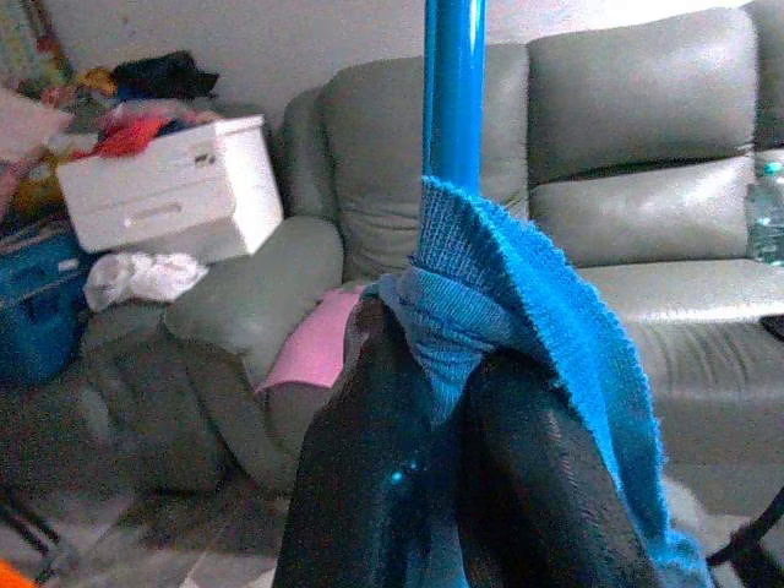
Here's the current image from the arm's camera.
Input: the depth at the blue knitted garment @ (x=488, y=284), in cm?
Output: roughly 6.6 cm
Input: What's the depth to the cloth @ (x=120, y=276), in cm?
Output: roughly 97.9 cm
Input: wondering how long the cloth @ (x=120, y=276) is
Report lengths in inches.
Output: roughly 9.5 in
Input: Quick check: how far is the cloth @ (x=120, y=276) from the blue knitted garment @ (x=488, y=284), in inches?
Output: roughly 42.1 in
